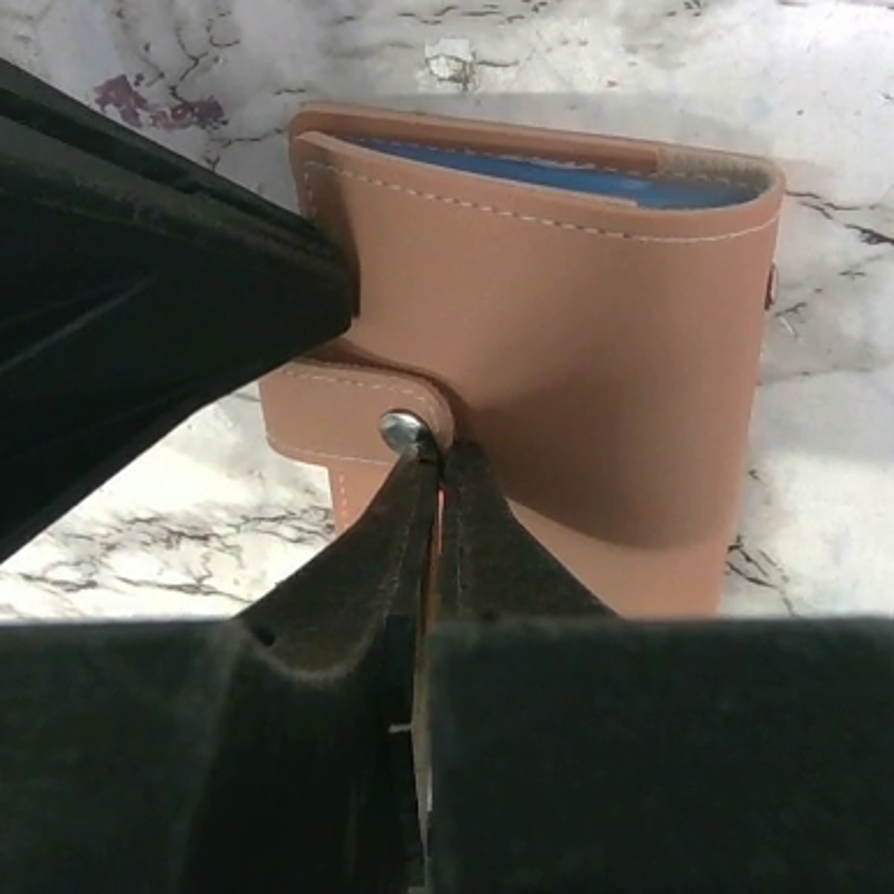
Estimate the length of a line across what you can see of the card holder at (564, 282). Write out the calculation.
Physical span ~ 6.5 cm
Edges: (337, 340), (752, 392)
Apparent span = sqrt((752 - 337)**2 + (392 - 340)**2) = 418 px
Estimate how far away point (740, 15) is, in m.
0.114
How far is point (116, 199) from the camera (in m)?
0.101
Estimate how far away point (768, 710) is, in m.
0.031
